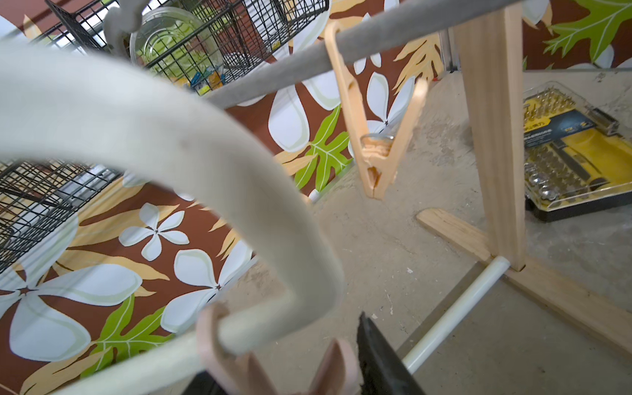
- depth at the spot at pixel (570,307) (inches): 9.3
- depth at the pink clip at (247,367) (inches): 2.5
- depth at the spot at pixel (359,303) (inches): 13.2
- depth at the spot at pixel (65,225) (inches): 13.2
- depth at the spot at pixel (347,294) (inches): 13.8
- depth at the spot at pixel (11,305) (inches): 13.1
